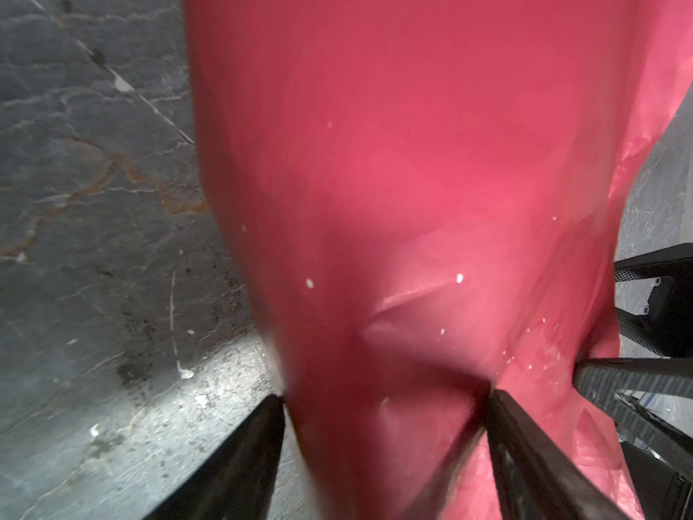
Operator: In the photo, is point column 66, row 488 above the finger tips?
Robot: No
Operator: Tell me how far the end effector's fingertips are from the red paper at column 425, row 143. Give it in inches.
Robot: Roughly 3.2 inches
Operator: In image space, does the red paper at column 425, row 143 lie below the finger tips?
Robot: No
